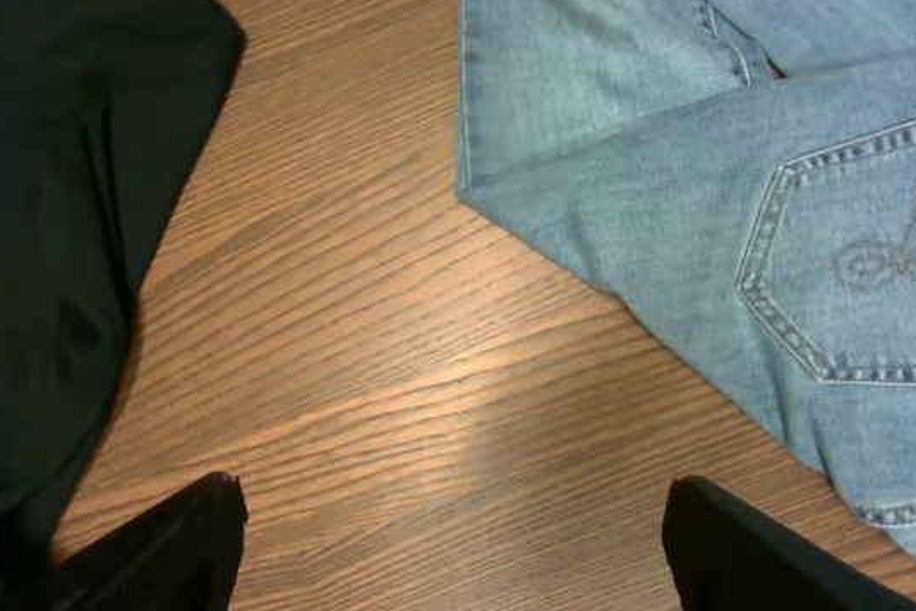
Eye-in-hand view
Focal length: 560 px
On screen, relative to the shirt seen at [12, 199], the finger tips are lower.
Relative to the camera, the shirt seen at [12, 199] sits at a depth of 36 centimetres.
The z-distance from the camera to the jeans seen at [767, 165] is 28 centimetres.
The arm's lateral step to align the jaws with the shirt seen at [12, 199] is 29 centimetres left.
